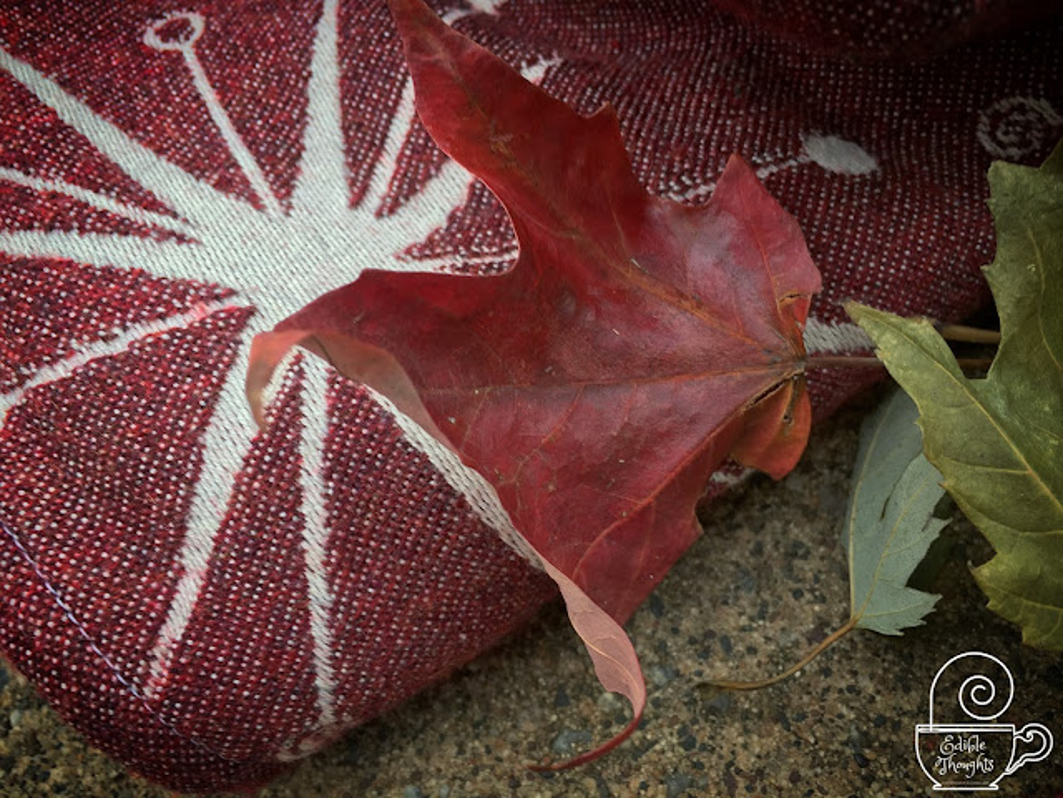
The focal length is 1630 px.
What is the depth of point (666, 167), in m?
0.26
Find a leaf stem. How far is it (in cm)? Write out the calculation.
Position in the image: (877, 363)
Endpoints: (804, 363), (992, 363)
Apparent size = 992 - 804 = 188 px
Real size ≈ 2.7 cm
Depth = focal length * real size / apparent size = 1630 * 2.7 / 188 = 23.4 cm
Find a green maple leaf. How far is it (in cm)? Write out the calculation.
Position in the image: (891, 521)
Endpoints: (886, 634), (897, 391)
Apparent size = sqrt((897 - 886)^2 + (634 - 391)^2) = 243 px
Real size ≈ 3.9 cm
Depth = focal length * real size / apparent size = 1630 * 3.9 / 243 = 26.2 cm
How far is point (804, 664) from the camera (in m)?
0.26
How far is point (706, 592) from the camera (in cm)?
27.4
